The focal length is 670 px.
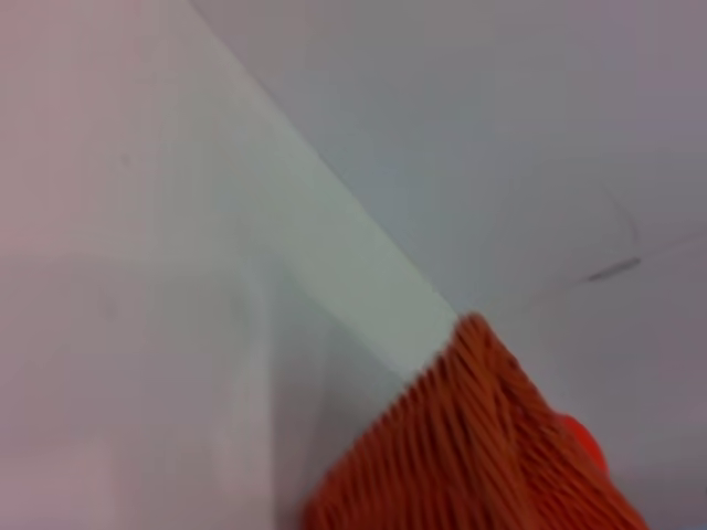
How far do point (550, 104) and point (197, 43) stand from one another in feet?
0.705

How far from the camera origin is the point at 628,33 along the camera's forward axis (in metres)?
0.375

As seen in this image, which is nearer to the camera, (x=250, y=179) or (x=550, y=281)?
(x=250, y=179)

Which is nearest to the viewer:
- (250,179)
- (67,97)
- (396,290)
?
(67,97)

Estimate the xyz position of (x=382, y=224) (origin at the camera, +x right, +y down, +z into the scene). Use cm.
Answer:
(2.8, -3.3, 51.1)

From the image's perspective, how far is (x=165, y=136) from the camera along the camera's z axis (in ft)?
1.019

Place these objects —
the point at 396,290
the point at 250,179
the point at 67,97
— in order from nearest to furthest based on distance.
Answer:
the point at 67,97
the point at 250,179
the point at 396,290

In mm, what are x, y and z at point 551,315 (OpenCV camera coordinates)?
(180, 41, 590)

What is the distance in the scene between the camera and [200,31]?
1.266 feet

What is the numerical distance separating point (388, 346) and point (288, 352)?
0.126 metres

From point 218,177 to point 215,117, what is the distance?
4.3 centimetres

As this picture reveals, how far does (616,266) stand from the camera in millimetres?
537

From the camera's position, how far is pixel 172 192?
0.297 meters

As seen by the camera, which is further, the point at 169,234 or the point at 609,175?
the point at 609,175

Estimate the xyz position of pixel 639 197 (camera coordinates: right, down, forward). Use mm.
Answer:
(206, -50, 477)

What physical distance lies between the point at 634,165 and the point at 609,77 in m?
0.078

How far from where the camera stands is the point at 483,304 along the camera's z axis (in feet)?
1.890

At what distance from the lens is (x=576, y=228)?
0.507m

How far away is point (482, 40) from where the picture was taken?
15.27 inches

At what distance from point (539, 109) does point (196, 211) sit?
234 mm

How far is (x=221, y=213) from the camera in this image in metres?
0.326

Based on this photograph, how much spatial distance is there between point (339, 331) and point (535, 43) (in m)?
0.199

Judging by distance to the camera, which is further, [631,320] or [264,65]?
[631,320]
